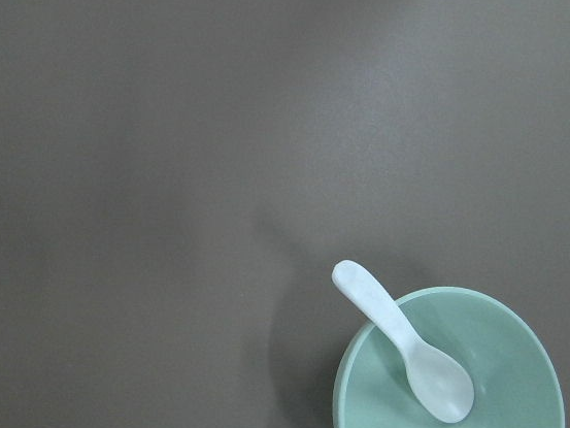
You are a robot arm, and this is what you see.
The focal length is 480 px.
(1) Any idea how far the spot at pixel (381,109) is from the spot at pixel (311,388)?
1. 112 millimetres
2. 202 millimetres
3. 62 millimetres
Solution: 2
(2) Range to the spot at pixel (4,40)?
1. 300 millimetres
2. 661 millimetres
3. 982 millimetres
4. 445 millimetres
Solution: 1
(3) Work out which of the spot at pixel (94,44) and the spot at pixel (93,366) is closer to the camera.
1. the spot at pixel (93,366)
2. the spot at pixel (94,44)
Solution: 1
(4) At what distance from the camera does the spot at pixel (311,388) appear?
1. 296 millimetres
2. 495 millimetres
Solution: 1
